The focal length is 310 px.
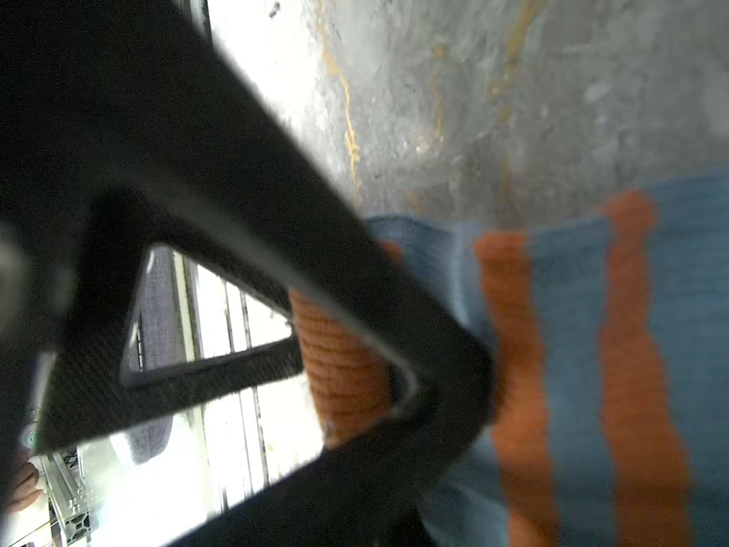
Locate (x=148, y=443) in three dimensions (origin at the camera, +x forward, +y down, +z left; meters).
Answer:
(0.161, 0.084, 0.114)

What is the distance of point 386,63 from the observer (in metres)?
0.087

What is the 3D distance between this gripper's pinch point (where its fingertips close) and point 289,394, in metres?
0.042

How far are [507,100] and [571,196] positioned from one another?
0.080 feet

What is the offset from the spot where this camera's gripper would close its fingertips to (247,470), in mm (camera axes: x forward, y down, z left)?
(55, 41, 53)

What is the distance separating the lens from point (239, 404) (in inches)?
5.94

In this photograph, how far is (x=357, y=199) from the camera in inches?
3.83

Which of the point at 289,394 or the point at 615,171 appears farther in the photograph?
the point at 289,394

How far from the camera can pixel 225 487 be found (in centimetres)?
16.4

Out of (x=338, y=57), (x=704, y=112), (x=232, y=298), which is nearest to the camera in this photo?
(x=704, y=112)

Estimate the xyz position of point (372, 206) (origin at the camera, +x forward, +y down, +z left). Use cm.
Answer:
(9.4, -1.9, -0.2)

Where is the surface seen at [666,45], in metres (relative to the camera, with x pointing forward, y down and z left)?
(0.053, -0.037, -0.052)

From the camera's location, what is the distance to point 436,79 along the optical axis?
3.10 inches

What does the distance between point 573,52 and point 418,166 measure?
0.123ft

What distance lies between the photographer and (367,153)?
0.308ft

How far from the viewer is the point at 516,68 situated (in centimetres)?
6.7

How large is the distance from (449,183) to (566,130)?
2.6 centimetres

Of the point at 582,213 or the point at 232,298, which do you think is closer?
the point at 582,213

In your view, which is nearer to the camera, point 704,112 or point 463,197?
point 704,112

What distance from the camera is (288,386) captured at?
12.7 cm

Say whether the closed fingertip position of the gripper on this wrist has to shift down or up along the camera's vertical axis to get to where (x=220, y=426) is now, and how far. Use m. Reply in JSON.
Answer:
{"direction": "down", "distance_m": 0.028}

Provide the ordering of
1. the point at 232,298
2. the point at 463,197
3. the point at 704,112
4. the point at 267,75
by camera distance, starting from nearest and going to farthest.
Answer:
the point at 704,112
the point at 463,197
the point at 267,75
the point at 232,298

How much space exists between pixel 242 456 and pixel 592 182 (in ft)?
0.564

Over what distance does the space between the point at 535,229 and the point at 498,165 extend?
16 mm

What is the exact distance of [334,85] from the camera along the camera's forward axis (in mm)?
100

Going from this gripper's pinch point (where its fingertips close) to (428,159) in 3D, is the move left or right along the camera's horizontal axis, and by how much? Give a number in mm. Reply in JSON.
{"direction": "right", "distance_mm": 20}

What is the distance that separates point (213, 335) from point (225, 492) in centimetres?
7.8
